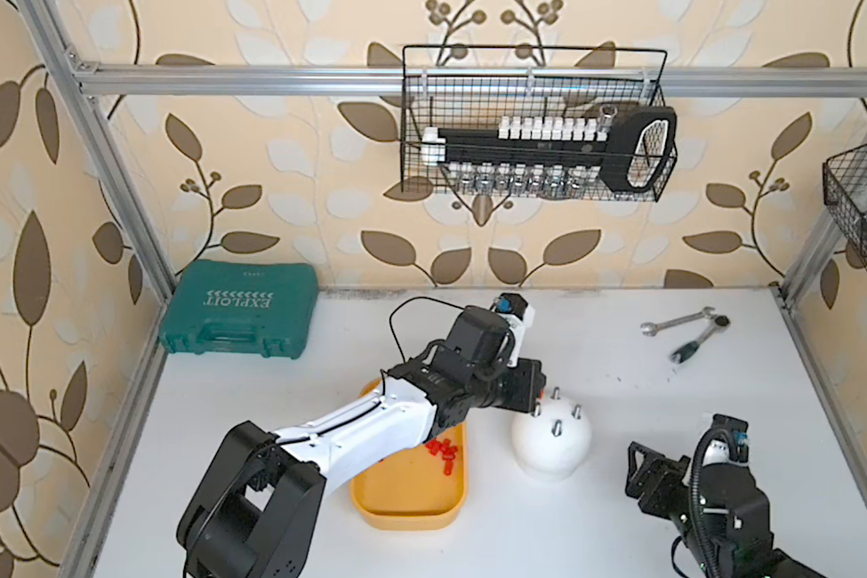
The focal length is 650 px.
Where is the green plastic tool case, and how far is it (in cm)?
(215, 308), 113.9 cm
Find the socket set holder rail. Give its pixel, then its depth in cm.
(627, 148), 84.8 cm
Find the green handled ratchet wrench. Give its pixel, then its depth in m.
(683, 352), 1.116 m
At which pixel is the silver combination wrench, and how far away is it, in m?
(650, 327), 1.169 m
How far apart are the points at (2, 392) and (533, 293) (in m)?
0.853
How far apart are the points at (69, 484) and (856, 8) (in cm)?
128.8
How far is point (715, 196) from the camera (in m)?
1.114
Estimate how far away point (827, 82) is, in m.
0.937
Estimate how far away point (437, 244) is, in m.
1.190
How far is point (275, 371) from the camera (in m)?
1.119
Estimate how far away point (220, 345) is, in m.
1.109
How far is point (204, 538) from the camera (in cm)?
52.3
